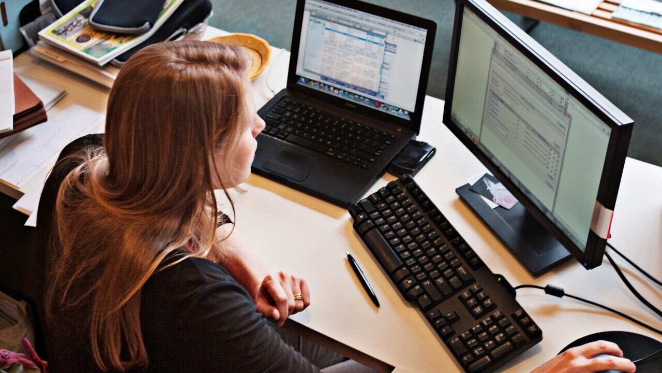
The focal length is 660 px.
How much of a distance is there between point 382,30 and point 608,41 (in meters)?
2.10

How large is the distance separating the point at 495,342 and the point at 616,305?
25 centimetres

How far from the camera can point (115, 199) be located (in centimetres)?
101

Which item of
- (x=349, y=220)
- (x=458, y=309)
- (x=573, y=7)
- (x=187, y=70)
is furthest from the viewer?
(x=573, y=7)

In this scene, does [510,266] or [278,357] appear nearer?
[278,357]

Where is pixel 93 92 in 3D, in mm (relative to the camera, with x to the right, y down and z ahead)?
(-597, -234, 1658)

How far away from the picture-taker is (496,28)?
1.16 metres

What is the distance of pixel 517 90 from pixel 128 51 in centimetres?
101

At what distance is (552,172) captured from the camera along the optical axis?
1143mm

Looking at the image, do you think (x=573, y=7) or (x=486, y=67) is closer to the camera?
(x=486, y=67)

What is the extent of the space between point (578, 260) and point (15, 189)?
114 centimetres

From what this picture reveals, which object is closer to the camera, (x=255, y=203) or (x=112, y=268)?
(x=112, y=268)

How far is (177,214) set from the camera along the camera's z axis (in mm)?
1013

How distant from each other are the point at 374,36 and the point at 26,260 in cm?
131

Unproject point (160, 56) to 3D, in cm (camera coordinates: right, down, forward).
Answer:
(-25, -19, 98)

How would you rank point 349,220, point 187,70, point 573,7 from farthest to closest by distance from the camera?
point 573,7 → point 349,220 → point 187,70

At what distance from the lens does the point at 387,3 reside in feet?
11.1

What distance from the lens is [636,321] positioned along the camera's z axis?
1142 millimetres

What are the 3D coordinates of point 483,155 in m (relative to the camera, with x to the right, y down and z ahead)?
(0.31, -0.06, 1.33)

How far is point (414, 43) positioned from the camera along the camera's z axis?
1.36 m

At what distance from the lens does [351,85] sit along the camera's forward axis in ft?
4.87

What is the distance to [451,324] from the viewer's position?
3.68 feet

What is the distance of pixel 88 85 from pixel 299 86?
1.82 ft
